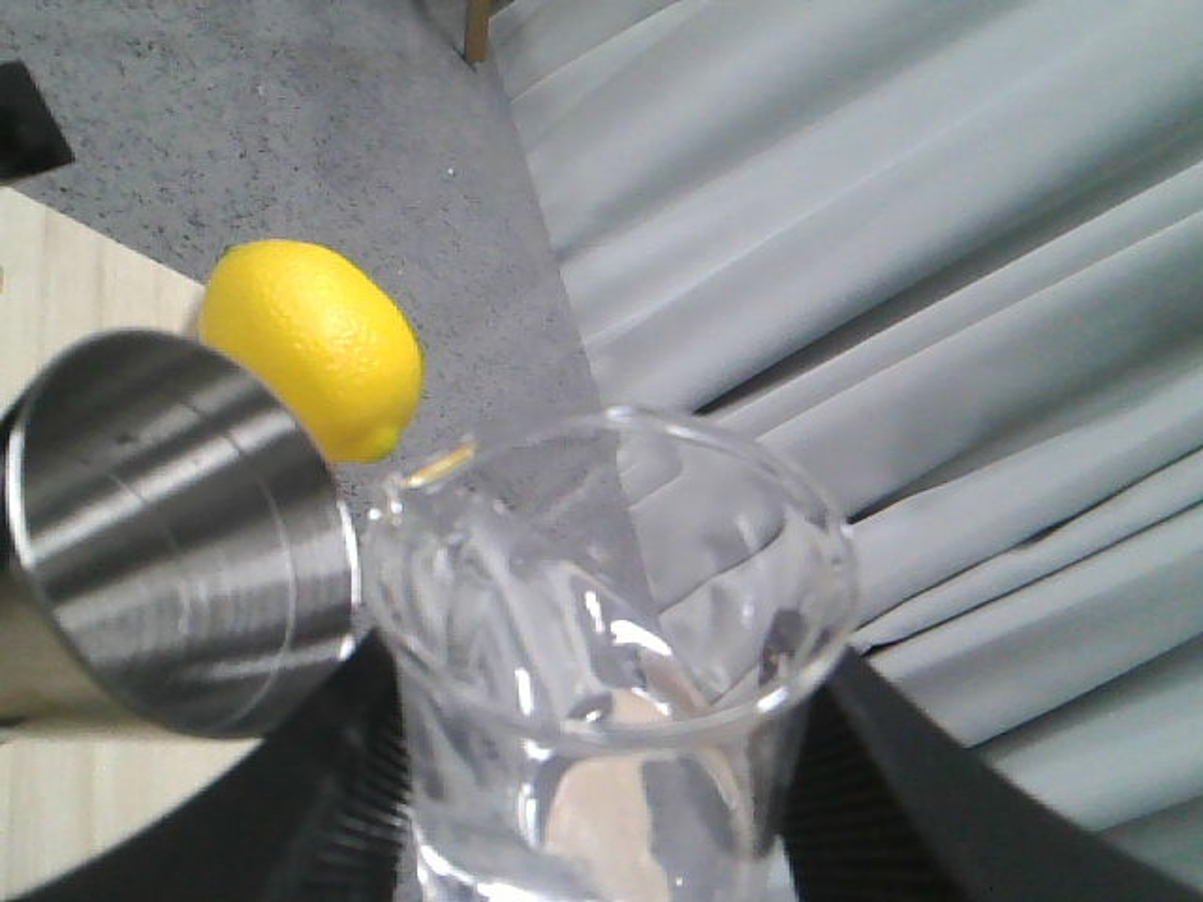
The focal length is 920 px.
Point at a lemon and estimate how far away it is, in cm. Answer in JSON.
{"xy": [290, 309], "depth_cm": 29.8}
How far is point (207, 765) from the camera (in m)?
0.258
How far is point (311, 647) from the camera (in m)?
0.116
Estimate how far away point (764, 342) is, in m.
0.651
